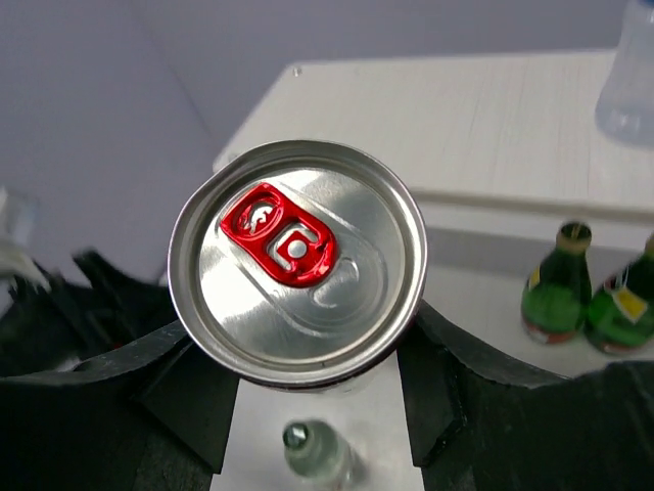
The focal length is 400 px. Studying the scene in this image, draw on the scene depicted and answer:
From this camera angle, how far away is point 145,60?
725 mm

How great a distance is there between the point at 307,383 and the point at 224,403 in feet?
0.16

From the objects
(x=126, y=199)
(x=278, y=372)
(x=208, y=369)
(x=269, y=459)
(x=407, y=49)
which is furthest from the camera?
(x=126, y=199)

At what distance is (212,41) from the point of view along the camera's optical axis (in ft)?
2.28

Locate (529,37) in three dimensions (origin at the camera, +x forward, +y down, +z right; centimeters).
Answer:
(51.3, -26.6, 25.1)

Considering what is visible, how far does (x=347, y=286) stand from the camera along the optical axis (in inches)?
3.35

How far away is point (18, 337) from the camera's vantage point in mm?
285

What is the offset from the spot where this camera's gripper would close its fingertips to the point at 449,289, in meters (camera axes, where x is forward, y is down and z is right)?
(0.421, 0.047, 0.167)

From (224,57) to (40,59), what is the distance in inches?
10.87

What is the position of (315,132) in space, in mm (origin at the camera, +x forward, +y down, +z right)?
(396, -109, -20)

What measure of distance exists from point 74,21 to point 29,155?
0.713ft

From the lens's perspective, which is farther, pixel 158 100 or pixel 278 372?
pixel 158 100

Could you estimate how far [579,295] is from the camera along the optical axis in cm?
41.4

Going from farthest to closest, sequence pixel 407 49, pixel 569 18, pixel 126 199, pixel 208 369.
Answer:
pixel 126 199, pixel 407 49, pixel 569 18, pixel 208 369

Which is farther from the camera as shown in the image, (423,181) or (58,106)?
(58,106)

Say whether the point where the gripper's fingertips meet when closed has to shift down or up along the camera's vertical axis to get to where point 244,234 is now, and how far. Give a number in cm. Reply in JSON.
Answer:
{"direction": "up", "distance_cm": 2.0}

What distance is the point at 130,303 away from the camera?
0.32 meters

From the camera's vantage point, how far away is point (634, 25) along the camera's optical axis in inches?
9.80

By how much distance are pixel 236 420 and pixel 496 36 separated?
649 millimetres

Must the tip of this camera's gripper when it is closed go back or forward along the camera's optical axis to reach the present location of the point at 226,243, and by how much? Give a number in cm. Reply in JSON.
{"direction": "back", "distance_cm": 5.7}

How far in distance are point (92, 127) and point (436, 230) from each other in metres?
0.58

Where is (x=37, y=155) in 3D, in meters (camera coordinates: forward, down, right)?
(0.581, -0.128, -0.436)

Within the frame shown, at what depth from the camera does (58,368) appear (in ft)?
0.98

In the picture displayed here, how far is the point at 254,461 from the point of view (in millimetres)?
550

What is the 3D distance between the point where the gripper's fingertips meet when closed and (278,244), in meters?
0.06

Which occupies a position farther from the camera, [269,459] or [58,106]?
[58,106]

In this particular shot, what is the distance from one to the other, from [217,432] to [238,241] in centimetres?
5.5
